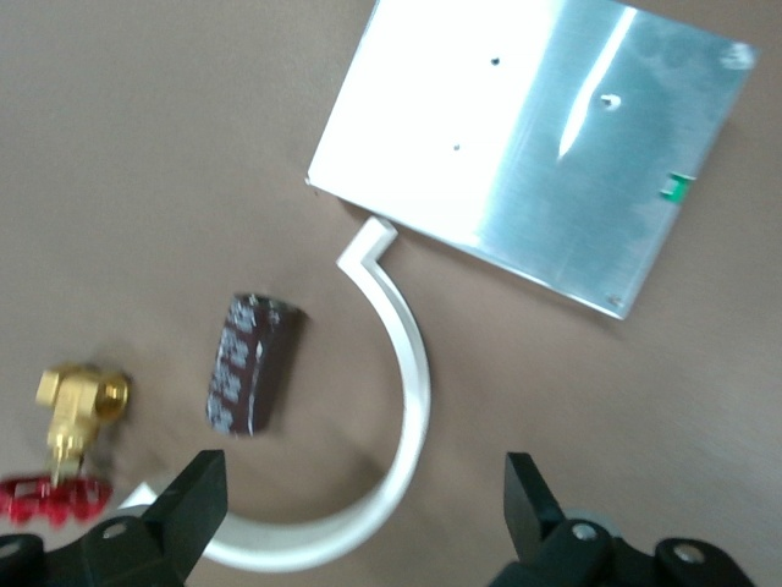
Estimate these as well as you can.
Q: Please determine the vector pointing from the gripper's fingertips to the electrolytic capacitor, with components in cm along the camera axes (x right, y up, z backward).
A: (-5.4, 3.2, -4.8)
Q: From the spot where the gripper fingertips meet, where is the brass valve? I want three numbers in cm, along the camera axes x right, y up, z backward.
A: (-14.8, 0.9, -7.2)
